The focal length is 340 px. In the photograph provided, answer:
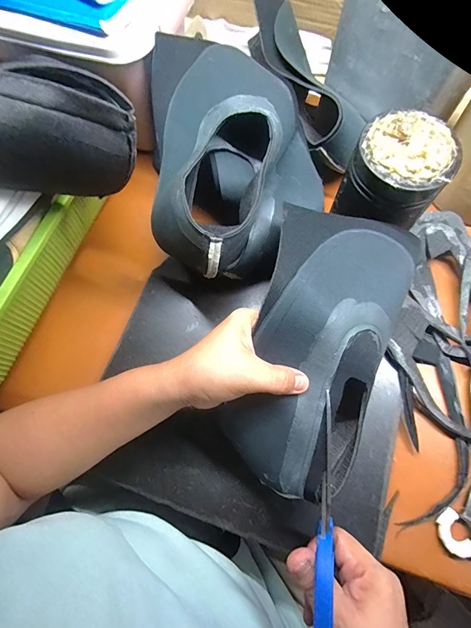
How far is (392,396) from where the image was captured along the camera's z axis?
355mm

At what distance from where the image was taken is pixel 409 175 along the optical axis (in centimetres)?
30.3

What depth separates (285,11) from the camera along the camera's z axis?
453mm

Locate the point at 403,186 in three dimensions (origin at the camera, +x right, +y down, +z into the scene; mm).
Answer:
(152, -115, 304)

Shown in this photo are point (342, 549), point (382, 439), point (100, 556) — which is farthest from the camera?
point (382, 439)

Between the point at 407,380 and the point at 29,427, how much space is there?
370mm

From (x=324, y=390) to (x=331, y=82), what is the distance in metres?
0.40

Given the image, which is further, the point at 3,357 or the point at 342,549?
the point at 3,357

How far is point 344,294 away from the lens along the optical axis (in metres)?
0.28

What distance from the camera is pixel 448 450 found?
13.96 inches

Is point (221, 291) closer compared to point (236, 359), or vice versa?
point (236, 359)

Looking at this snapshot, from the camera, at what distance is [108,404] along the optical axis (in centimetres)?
28.0

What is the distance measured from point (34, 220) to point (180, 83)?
22.3 centimetres

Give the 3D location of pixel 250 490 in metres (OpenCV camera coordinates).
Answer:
(0.015, 0.175, 0.333)

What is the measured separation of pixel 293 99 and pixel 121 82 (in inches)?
7.92

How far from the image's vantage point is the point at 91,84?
0.28m

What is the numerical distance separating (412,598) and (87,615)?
22.07 inches

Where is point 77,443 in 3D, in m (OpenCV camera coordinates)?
(-0.134, 0.110, 0.286)

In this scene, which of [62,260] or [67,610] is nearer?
[67,610]

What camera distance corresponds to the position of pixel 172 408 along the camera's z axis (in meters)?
0.29

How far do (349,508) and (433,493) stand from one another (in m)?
0.09

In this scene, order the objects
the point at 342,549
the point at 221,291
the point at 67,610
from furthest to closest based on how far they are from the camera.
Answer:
the point at 221,291
the point at 342,549
the point at 67,610

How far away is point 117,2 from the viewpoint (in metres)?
0.34
